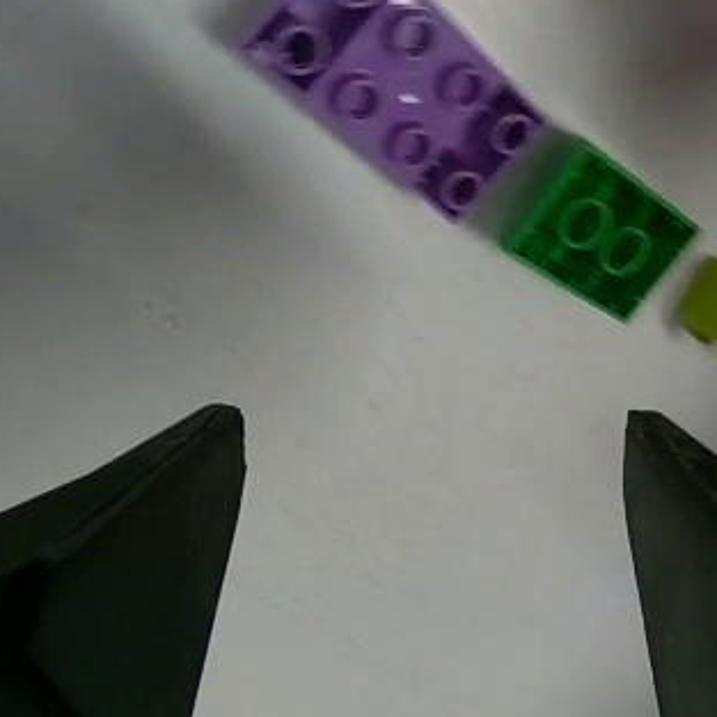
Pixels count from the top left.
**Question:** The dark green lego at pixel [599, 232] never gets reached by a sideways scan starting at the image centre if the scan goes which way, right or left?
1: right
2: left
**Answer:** 2: left

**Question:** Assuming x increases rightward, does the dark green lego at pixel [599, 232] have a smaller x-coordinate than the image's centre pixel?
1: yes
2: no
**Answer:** 2: no

